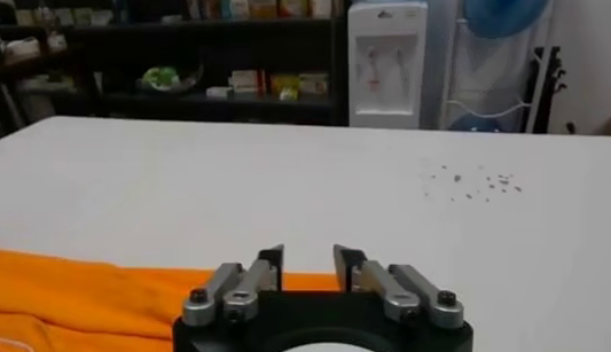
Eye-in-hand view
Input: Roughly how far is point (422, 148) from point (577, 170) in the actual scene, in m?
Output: 0.195 metres.
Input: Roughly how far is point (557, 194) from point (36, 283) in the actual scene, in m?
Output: 0.584 metres.
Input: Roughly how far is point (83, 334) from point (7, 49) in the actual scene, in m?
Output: 2.011 metres.
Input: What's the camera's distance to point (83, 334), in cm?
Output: 31.6 centimetres.
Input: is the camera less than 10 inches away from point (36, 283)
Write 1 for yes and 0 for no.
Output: 0
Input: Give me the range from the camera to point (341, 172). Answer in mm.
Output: 530 millimetres.
